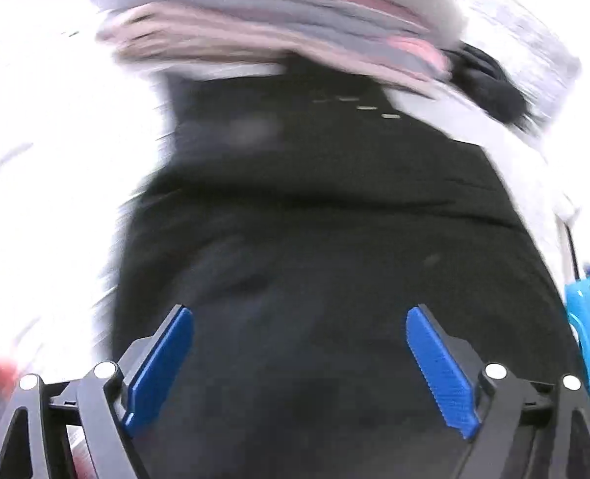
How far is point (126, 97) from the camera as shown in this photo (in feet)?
1.165

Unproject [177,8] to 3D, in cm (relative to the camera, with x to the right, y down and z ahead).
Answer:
(-21.6, -41.5, 39.9)

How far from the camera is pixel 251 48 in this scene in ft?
1.634

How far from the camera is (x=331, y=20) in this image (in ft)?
1.721

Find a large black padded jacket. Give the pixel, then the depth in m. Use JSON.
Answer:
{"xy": [329, 250], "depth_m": 0.277}

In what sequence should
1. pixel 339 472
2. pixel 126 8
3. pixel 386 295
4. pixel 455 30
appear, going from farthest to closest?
pixel 455 30 → pixel 126 8 → pixel 386 295 → pixel 339 472

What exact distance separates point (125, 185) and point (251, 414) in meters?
0.226

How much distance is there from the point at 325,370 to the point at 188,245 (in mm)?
136

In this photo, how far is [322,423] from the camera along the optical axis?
18.0 cm

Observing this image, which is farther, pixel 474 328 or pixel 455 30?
pixel 455 30

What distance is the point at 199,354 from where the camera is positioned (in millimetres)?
179

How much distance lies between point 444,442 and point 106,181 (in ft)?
1.260

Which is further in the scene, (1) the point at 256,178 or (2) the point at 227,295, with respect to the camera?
(1) the point at 256,178

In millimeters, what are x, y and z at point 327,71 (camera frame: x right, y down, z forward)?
(64, -331, 530)

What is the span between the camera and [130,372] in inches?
2.82

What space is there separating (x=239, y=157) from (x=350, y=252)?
0.143 m

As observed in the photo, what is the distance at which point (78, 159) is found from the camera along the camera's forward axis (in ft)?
0.818

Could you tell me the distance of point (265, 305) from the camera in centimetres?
21.9
